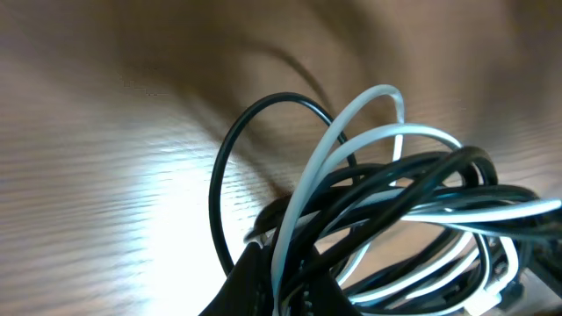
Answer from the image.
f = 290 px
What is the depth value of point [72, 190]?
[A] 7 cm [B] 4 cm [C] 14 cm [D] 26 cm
[C]
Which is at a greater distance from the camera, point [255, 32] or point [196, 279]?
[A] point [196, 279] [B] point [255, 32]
[A]
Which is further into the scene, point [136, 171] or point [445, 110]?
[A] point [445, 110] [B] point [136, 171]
[A]
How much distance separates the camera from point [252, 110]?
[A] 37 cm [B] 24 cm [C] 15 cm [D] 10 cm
[C]
